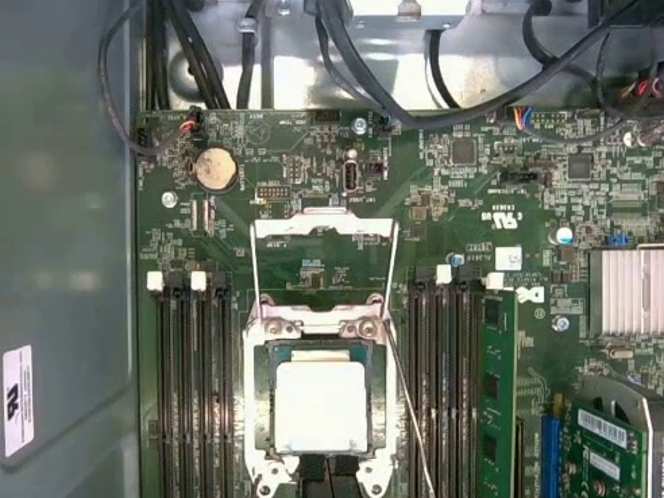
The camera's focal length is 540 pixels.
The direct distance between the spot at pixel (x=157, y=27) and the cpu cover at (x=324, y=227) works out to 13.7 cm.
The distance between the lens and the spot at pixel (x=208, y=211) is 26.4 cm.
The cpu cover at (x=324, y=227) is at a depth of 26.6 cm.
Measured from the camera, the spot at pixel (x=293, y=45) is 28.3 cm away.
The spot at pixel (x=317, y=271) lies at a distance from the spot at pixel (x=309, y=274) of about 0.4 cm.
The distance from the camera to the spot at pixel (x=317, y=271) comes out to 26.7 cm.
